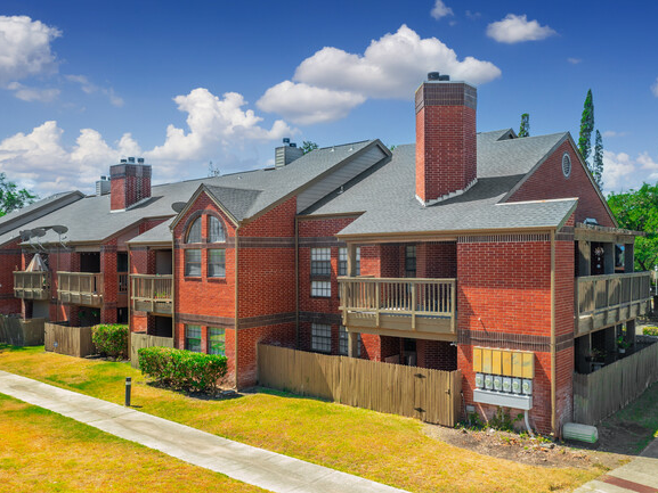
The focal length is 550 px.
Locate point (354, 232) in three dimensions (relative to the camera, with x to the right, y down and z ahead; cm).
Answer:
(91, -49, 1987)

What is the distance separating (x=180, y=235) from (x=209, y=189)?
2.96 metres

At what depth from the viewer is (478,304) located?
17.2 meters

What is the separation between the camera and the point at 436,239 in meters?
18.2

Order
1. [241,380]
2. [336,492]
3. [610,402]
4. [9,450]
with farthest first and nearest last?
[241,380] → [610,402] → [9,450] → [336,492]

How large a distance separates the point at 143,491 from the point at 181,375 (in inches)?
379

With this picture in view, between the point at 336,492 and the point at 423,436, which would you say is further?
the point at 423,436

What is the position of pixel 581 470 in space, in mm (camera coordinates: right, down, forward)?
(6306, 5623, 13816)

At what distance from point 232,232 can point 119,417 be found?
8.08m

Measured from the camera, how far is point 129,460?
14.3 m

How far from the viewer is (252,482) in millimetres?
12902

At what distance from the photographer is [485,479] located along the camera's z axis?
13.1m

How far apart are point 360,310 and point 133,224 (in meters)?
18.1

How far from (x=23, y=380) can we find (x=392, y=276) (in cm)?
1690

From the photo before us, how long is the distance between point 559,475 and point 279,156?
78.9 feet

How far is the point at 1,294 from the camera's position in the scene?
3793 centimetres

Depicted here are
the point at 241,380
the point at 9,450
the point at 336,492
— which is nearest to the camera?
the point at 336,492

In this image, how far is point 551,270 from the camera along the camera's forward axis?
51.8 feet

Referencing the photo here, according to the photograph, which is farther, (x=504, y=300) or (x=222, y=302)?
(x=222, y=302)

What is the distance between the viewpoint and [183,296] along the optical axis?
24.7m

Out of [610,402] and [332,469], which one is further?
[610,402]

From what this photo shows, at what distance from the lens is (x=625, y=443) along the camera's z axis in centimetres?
1607

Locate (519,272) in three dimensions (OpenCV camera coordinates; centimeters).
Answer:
(566, 78, 1638)
